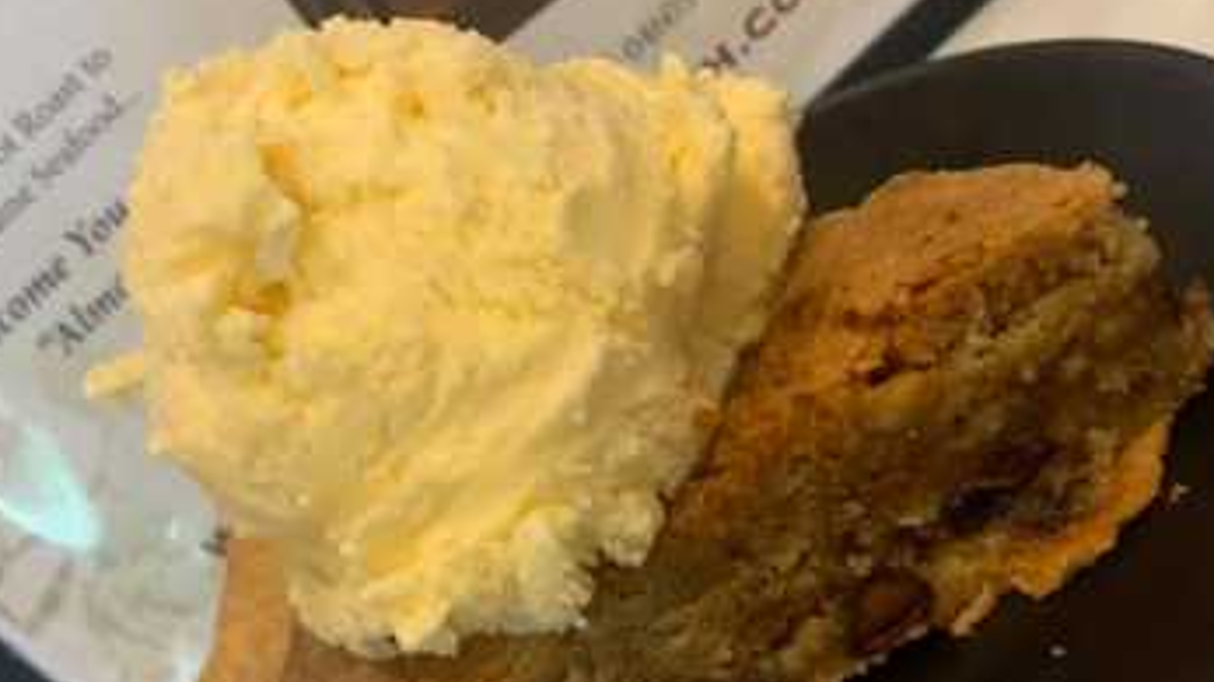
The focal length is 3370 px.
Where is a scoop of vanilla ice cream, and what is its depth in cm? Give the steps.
Position in the image: (446, 309)
Endpoints: (103, 379), (802, 197)
Apparent size = √((802 − 103)² + (379 − 197)²) = 722 px
Real size ≈ 7.2 cm
Depth = focal length × real size / apparent size = 3370 × 7.2 / 722 = 33.6 cm
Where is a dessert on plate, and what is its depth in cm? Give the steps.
Position in the image: (593, 456)
Endpoints: (225, 592), (1149, 257)
Apparent size = √((1149 − 225)² + (592 − 257)²) = 983 px
Real size ≈ 10.2 cm
Depth = focal length × real size / apparent size = 3370 × 10.2 / 983 = 35.0 cm
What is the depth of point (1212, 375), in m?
0.356
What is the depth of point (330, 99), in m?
0.341
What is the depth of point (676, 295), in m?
0.343
